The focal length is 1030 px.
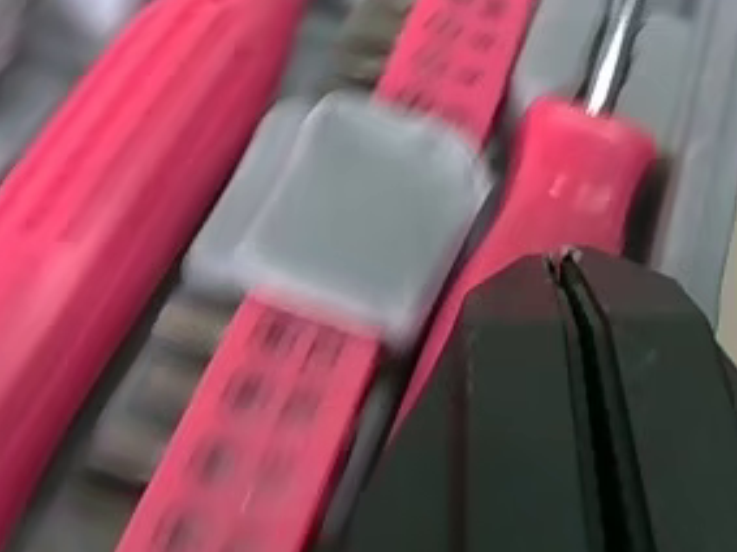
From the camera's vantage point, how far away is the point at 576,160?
5.09 inches

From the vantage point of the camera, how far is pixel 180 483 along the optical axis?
104mm

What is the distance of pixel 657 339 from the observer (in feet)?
0.237

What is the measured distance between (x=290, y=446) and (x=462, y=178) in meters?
0.040

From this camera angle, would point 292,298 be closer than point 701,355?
No

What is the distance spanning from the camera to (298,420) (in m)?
0.108

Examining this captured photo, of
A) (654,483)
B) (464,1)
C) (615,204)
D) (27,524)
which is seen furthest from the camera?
(464,1)

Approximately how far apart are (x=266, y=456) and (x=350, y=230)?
1.09 inches

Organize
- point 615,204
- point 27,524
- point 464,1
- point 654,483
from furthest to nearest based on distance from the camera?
point 464,1, point 615,204, point 27,524, point 654,483

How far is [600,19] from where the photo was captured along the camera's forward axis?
154 mm

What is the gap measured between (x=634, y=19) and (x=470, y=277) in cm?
6.1

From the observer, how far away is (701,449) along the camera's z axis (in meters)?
0.064

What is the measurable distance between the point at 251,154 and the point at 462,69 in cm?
3.2

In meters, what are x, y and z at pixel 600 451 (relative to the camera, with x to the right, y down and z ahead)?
(0.015, 0.012, 0.068)

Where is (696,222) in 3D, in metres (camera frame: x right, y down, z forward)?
(0.041, -0.007, 0.126)

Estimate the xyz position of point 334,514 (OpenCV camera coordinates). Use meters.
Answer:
(-0.003, 0.024, 0.107)

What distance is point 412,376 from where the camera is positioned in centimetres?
11.6

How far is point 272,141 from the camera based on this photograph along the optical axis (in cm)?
12.9

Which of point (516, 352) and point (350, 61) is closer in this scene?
point (516, 352)

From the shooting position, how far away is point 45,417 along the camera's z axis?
0.343 feet

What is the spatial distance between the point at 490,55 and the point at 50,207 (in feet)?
0.203
